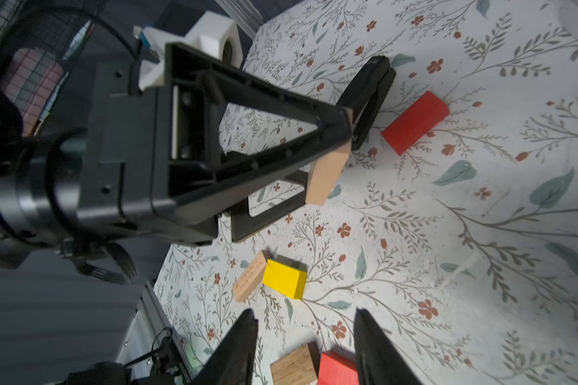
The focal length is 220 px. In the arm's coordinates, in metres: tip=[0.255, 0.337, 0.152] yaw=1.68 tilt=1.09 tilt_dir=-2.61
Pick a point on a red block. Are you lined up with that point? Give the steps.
Red block: pixel (337, 375)
Spot straight below the gripper: (406, 319)
Offset right in the picture ≈ -0.064 m
Offset up in the picture ≈ -0.042 m
Picture right, in the arm's axes = (cos(yaw), sin(yaw)) = (cos(1.68), sin(1.68)) = (-0.109, 0.994)
Picture up, in the arm's axes = (-sin(yaw), cos(yaw)) = (-0.994, -0.109)
Move = offset right × picture right + offset up × picture up = -0.064 × (-0.109, 0.994) + (-0.042) × (-0.994, -0.109) = (0.049, -0.059) m
Goal = tip + move = (0.255, 0.337) + (0.049, -0.059) = (0.304, 0.278) m
Distance to move = √(0.049² + (-0.059)²) = 0.077 m
Lined up (within 0.02 m)? 0.077 ≥ 0.02, so no
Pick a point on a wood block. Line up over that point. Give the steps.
Wood block: pixel (294, 368)
Spot straight below the gripper: (406, 319)
Offset right in the picture ≈ -0.113 m
Offset up in the picture ≈ -0.042 m
Picture right, in the arm's axes = (cos(yaw), sin(yaw)) = (cos(1.68), sin(1.68)) = (-0.109, 0.994)
Picture up, in the arm's axes = (-sin(yaw), cos(yaw)) = (-0.994, -0.109)
Move = offset right × picture right + offset up × picture up = -0.113 × (-0.109, 0.994) + (-0.042) × (-0.994, -0.109) = (0.054, -0.108) m
Goal = tip + move = (0.255, 0.337) + (0.054, -0.108) = (0.309, 0.229) m
Distance to move = √(0.054² + (-0.108)²) = 0.121 m
Already lined up (within 0.02 m)? 0.121 ≥ 0.02, so no
